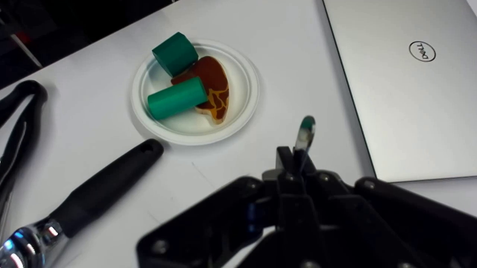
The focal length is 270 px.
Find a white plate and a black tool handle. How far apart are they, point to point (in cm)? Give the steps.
White plate: pixel (188, 128), depth ≈ 31.7 cm
Black tool handle: pixel (93, 197), depth ≈ 25.8 cm
Gap in the image plane ≈ 10.2 cm
Depth gap = 31.7 - 25.8 = 5.9 cm
Total distance = √(gap in the image plane² + depth gap²) = √(10.2² + 5.9²) = 11.8 cm
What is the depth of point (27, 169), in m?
0.289
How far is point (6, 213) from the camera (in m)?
0.265
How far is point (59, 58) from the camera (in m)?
0.376
